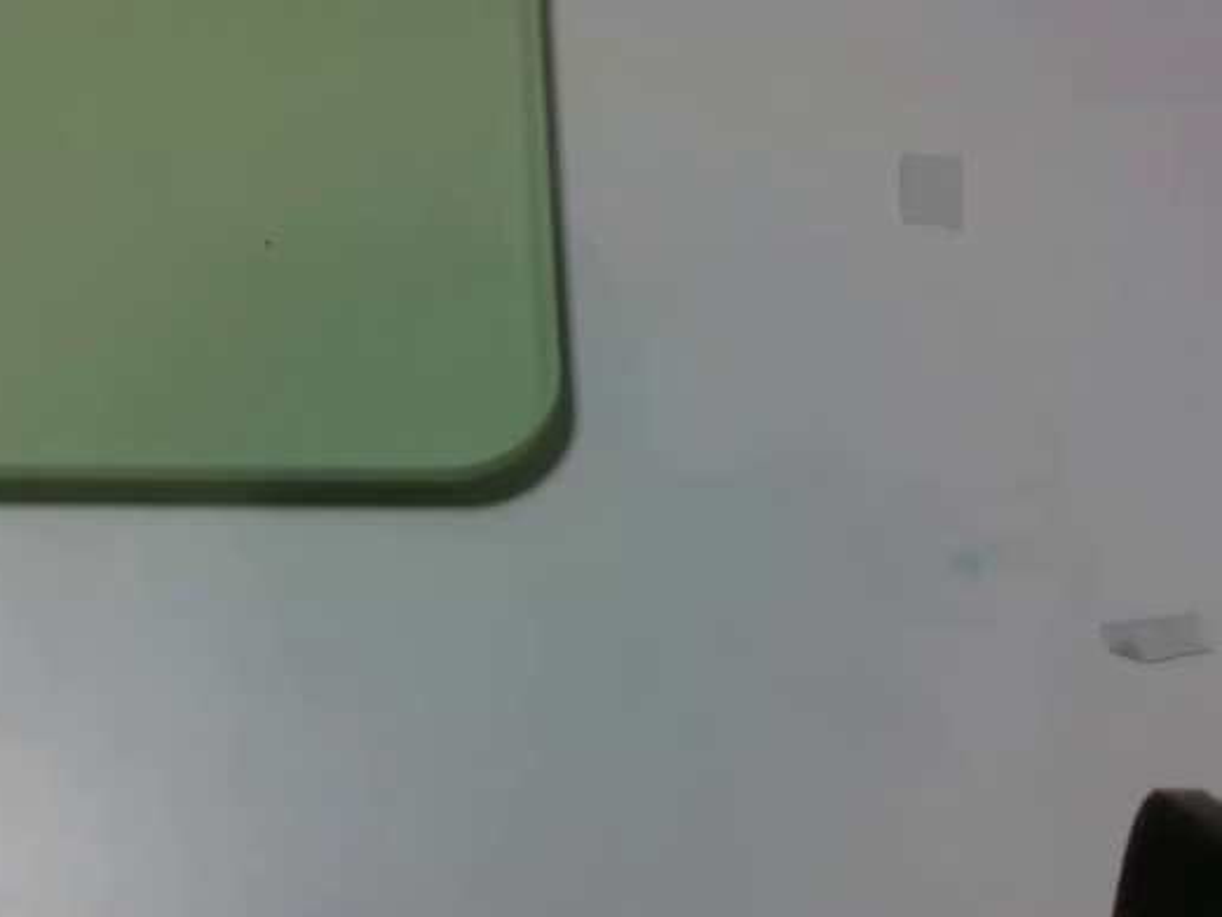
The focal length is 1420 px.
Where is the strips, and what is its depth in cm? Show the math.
Position in the image: (934, 191)
Opposite edges: (901, 192), (962, 192)
Apparent size = 962 - 901 = 61 px
Real size ≈ 2.0 cm
Distance = focal length * real size / apparent size = 1420 * 2.0 / 61 = 46.6 cm
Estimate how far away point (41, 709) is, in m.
0.371
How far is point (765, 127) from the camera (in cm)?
47.9
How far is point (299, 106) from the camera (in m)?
0.466
